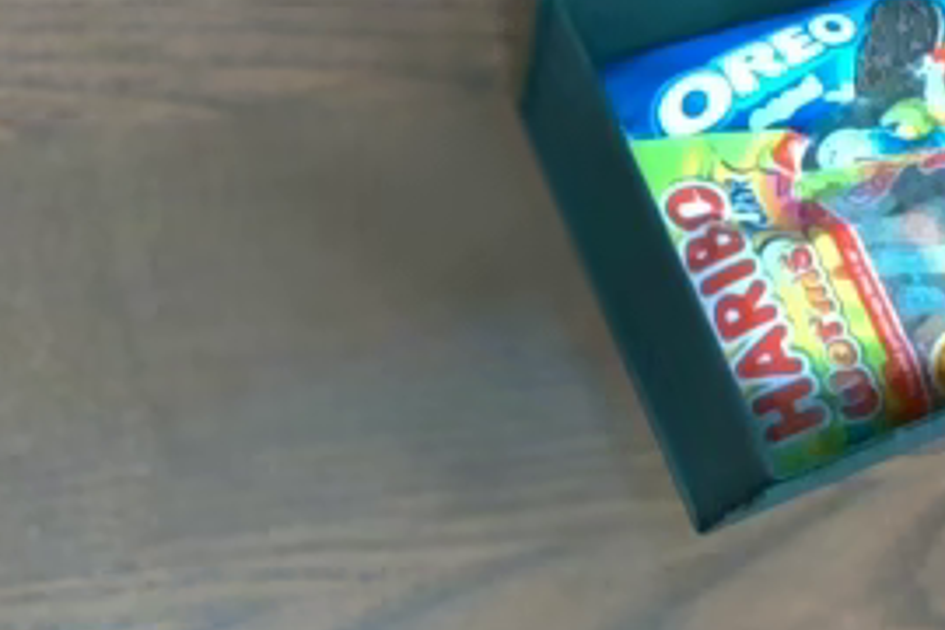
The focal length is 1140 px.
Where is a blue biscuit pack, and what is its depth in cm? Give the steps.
Pixel: (810, 71)
Edges: (782, 17), (816, 139)
Size in the image = sqrt((816 - 782)^2 + (139 - 17)^2) = 127 px
True size ≈ 5.2 cm
Distance = focal length * true size / size in the image = 1140 * 5.2 / 127 = 46.7 cm
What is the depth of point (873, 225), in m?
0.432
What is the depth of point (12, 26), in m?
0.422
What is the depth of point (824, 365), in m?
0.411
